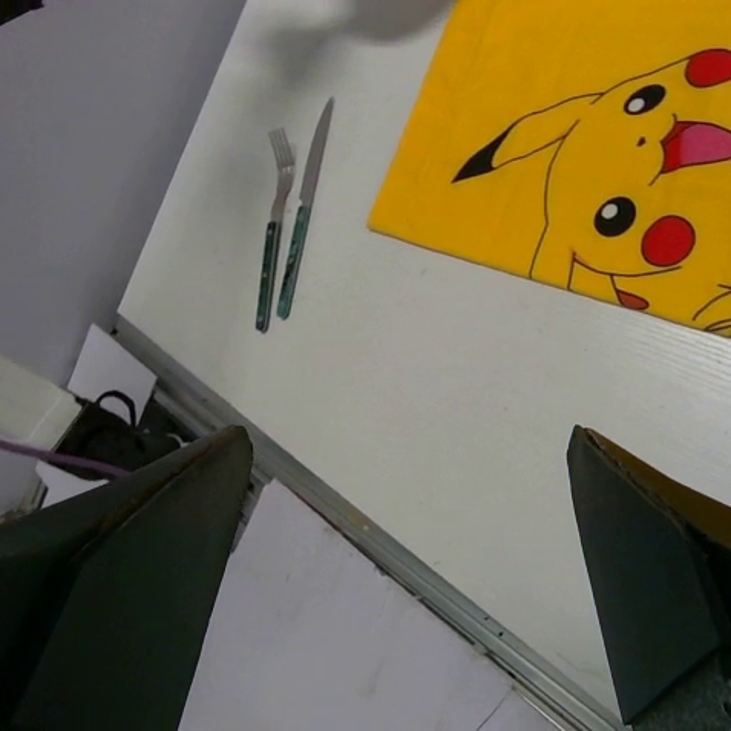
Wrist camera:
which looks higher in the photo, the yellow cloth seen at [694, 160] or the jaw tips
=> the yellow cloth seen at [694, 160]
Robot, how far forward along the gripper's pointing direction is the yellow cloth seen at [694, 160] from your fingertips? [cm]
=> 27.8 cm
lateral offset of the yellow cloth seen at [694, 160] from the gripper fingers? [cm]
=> right by 17.7 cm
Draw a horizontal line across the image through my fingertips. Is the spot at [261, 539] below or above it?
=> below
